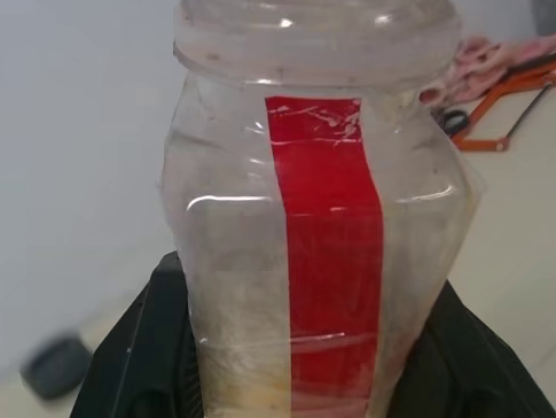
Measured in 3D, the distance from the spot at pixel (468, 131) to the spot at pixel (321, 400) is 0.567 meters.
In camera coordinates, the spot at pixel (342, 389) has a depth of 0.067 meters.
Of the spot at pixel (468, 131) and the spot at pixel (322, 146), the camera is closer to the spot at pixel (322, 146).
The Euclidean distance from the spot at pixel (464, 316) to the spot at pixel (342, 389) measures 0.021 meters.
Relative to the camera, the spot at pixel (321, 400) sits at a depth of 0.068 meters.
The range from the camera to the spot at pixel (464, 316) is 0.068 meters.
